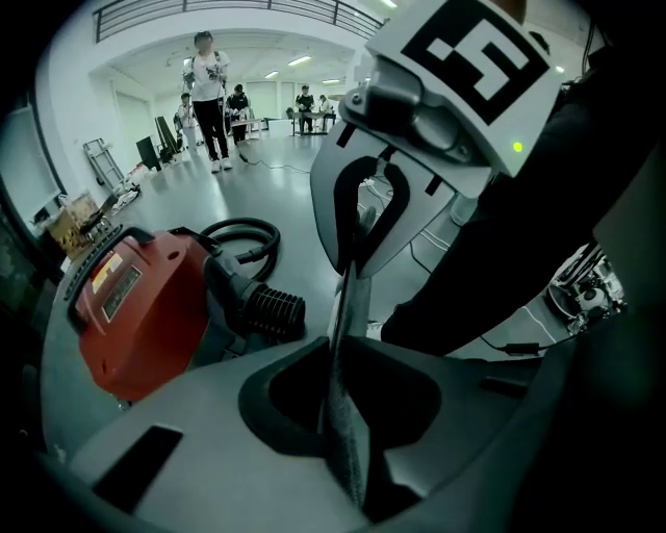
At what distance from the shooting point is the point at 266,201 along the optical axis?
3.230 feet

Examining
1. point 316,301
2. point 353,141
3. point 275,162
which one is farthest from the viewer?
point 275,162

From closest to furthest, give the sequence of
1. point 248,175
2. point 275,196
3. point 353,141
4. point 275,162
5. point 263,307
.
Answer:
point 353,141 → point 263,307 → point 275,196 → point 248,175 → point 275,162

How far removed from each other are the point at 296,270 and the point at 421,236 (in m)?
0.788

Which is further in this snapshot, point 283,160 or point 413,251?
point 283,160

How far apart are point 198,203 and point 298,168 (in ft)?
3.296

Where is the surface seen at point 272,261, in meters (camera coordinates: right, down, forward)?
(-0.255, -0.006, 0.621)

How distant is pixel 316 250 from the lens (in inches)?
28.70

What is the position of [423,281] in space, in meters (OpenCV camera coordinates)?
(0.411, 0.085, 0.671)

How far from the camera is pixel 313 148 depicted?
2191mm

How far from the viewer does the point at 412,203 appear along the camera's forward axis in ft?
0.336

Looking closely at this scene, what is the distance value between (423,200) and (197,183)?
201.7 cm

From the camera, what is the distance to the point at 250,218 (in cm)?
80.1

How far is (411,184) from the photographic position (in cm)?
9.8

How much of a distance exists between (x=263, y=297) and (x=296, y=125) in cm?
515.7

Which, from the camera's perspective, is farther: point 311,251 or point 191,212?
point 191,212

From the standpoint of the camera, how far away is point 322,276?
0.637 meters

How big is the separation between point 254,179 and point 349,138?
1512 millimetres

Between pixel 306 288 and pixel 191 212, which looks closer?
pixel 306 288

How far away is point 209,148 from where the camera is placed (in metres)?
1.253

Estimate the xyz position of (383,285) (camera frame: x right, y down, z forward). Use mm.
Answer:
(206, 94, 639)

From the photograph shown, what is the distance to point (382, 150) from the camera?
9.5 cm

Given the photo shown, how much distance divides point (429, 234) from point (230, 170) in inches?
80.98
